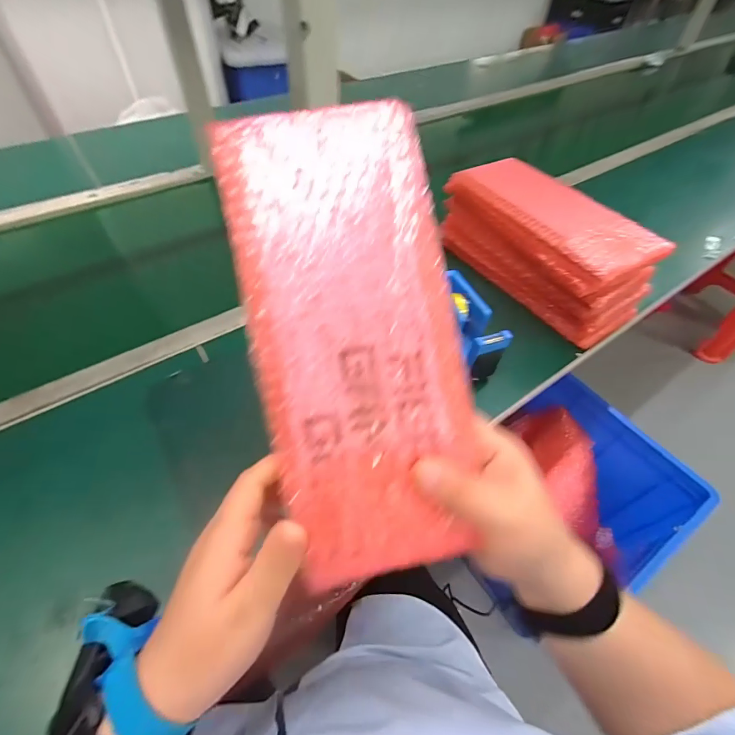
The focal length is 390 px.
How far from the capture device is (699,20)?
143.9 cm

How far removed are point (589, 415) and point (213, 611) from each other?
992 millimetres

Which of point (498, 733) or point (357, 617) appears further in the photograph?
point (357, 617)

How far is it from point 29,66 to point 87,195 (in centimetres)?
132.7

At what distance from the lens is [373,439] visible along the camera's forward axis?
0.23 metres

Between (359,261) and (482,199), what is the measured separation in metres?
0.39

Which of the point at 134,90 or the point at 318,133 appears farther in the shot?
the point at 134,90

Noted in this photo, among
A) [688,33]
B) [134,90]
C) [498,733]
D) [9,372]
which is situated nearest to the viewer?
[498,733]

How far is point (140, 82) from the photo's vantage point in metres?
1.67

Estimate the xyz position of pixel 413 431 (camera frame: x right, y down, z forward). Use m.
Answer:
(0.028, 0.039, 0.235)

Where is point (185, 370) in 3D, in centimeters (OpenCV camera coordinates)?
(-22.6, 0.4, 47.9)

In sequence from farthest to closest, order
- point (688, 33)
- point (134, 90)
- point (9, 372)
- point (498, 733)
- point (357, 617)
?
1. point (134, 90)
2. point (688, 33)
3. point (9, 372)
4. point (357, 617)
5. point (498, 733)

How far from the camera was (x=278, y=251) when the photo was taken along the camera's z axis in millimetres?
229

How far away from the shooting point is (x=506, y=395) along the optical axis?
57.2 cm

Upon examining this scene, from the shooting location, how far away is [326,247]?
0.23 metres

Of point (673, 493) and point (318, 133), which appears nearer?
point (318, 133)

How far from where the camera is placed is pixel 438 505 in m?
0.23

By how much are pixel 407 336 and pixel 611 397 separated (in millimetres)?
1786

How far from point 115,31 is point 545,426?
2.14 metres

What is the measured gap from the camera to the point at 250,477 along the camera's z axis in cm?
22.5

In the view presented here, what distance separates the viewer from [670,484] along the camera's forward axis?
0.84 m

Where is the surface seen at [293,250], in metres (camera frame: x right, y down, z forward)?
(-0.044, -0.070, 0.230)

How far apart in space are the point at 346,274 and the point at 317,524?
0.488ft
